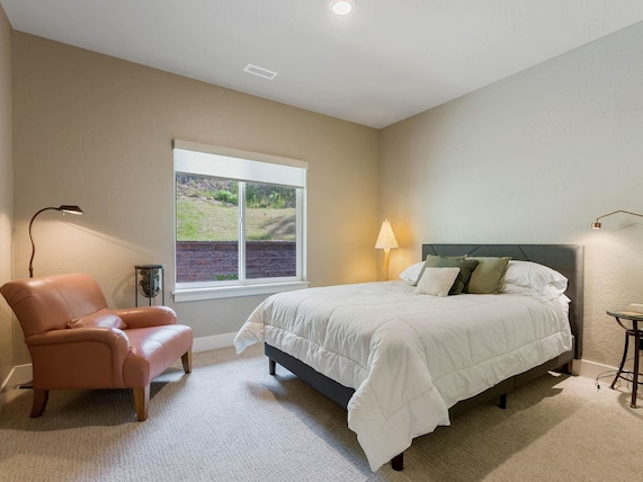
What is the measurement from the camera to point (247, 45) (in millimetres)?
2841

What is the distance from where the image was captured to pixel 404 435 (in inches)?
60.8

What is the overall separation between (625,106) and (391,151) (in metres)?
2.57

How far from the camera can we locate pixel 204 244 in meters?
3.65

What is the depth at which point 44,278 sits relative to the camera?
92.3 inches

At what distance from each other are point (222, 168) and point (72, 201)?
4.54ft

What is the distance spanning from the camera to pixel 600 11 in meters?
2.37

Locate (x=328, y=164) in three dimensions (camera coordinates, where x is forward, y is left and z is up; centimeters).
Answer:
(438, -9, 102)

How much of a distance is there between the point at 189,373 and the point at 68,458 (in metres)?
1.14

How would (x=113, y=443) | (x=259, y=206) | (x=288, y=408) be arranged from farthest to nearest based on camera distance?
(x=259, y=206) → (x=288, y=408) → (x=113, y=443)

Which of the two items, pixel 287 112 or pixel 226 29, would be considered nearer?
pixel 226 29

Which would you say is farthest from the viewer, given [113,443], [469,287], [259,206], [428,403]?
[259,206]

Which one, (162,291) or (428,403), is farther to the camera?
(162,291)

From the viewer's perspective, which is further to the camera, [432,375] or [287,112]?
[287,112]

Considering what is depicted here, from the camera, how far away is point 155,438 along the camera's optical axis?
1.94 metres

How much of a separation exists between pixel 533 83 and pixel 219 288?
3763 mm

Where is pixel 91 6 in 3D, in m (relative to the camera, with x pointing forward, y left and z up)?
(2.42, 1.67, 1.71)

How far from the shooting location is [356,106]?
161 inches

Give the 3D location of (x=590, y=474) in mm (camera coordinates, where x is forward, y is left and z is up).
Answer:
(1591, -1328, -1152)

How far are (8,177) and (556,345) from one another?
4.41 meters

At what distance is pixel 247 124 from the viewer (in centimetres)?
375

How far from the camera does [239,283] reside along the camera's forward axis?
12.6ft

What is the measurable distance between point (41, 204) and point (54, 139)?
0.57 m
